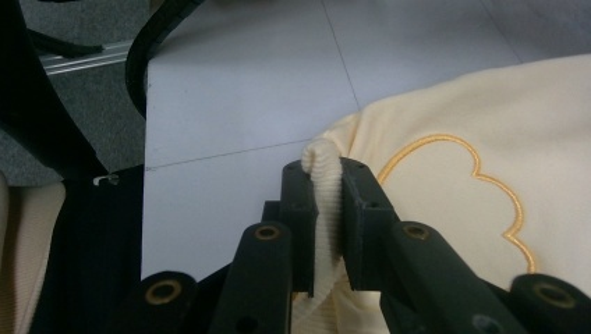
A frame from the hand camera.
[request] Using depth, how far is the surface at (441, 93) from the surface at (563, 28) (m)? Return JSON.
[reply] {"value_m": 0.10}
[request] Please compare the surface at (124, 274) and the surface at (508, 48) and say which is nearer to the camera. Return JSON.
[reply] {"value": "surface at (508, 48)"}
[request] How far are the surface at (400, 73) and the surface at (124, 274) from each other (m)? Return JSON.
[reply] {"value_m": 0.21}
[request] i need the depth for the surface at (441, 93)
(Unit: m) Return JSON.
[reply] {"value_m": 0.14}
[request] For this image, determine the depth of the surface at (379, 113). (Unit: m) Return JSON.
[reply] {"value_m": 0.13}
